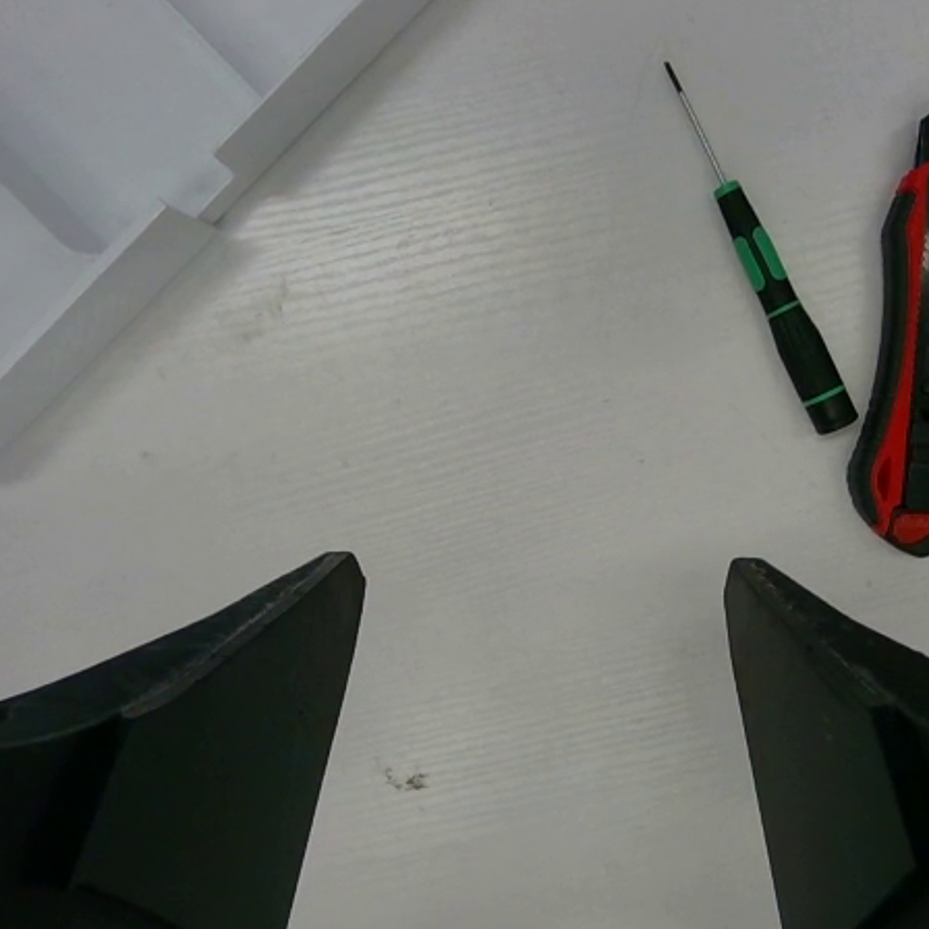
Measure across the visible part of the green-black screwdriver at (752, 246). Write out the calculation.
Physical span: about 14.4 cm
Edge pixels: (668, 69), (839, 429)
Span in pixels = sqrt((839 - 668)^2 + (429 - 69)^2) = 399 px
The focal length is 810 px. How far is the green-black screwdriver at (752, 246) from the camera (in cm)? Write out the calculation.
Depth = focal length * physical span / span in pixels = 810 * 14.4 / 399 = 29.2 cm
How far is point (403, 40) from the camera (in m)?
0.290
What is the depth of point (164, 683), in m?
0.086
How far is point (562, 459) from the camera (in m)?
0.307
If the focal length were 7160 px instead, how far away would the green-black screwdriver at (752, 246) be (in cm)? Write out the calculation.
Depth = focal length * physical span / span in pixels = 7160 * 14.4 / 399 = 258.4 cm
